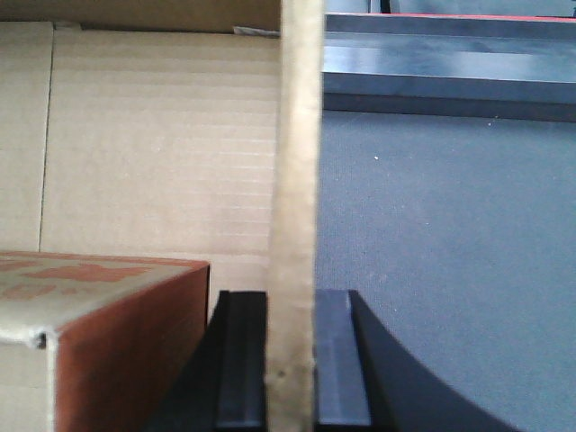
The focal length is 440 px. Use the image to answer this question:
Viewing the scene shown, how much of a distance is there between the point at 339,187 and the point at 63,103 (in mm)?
444

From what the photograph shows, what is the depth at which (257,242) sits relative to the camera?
0.26m

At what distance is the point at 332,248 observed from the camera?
22.95 inches

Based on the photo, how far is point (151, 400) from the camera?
0.15 meters

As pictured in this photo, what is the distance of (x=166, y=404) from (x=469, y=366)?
0.48 metres

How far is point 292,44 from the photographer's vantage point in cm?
7.8

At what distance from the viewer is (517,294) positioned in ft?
1.76

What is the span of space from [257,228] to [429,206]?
434mm

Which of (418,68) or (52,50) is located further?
(418,68)

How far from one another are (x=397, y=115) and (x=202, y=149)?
57.4 centimetres

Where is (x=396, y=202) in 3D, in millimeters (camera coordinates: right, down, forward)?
(154, 0, 639)

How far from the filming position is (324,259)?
55.9 cm

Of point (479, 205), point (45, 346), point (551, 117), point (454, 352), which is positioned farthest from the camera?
point (551, 117)

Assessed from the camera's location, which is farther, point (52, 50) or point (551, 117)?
point (551, 117)

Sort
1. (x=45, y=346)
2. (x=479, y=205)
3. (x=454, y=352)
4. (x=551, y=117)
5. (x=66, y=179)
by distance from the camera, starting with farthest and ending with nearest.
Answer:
1. (x=551, y=117)
2. (x=479, y=205)
3. (x=454, y=352)
4. (x=66, y=179)
5. (x=45, y=346)

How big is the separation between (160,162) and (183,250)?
0.05 meters

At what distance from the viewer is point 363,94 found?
0.76 metres

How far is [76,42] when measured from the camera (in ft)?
0.89

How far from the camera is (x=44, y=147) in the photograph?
0.881 feet

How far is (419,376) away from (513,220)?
0.61 m

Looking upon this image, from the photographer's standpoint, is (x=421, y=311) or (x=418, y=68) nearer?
(x=421, y=311)

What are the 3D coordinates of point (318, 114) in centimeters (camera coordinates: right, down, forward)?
(0.5, -1.5, 7.5)

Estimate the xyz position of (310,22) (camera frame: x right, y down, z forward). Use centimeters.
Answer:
(0.4, -3.1, 7.7)
